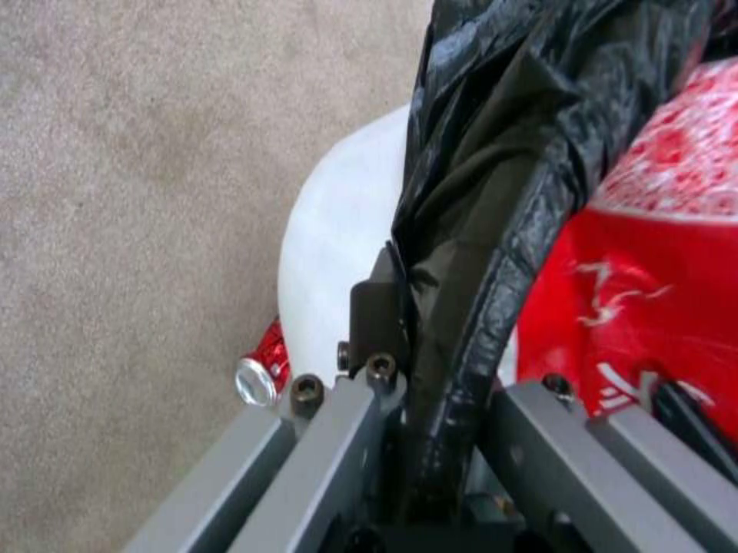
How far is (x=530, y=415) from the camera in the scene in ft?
0.28

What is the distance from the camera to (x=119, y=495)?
1.211 ft

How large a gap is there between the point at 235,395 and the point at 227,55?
0.32m

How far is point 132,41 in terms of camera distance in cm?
41.2

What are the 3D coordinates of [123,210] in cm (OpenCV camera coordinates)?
(-25.9, -5.3, 39.5)

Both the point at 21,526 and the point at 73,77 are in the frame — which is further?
the point at 73,77

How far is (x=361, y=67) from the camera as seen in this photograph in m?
0.62

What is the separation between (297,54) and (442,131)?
49.8cm

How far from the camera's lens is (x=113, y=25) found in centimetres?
40.1

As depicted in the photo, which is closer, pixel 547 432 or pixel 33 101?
pixel 547 432

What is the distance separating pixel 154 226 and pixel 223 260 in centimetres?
8.0

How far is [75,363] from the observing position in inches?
14.08

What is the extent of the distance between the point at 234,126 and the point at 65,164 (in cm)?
18.0

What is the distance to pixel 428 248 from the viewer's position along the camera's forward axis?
0.377ft

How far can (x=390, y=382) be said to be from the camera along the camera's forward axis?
10.0cm

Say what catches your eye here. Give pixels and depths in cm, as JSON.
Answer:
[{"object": "crushed red can", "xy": [260, 373], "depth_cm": 42.9}]

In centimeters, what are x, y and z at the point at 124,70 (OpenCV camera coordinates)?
(-26.5, -16.9, 40.5)

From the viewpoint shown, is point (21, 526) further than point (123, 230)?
No
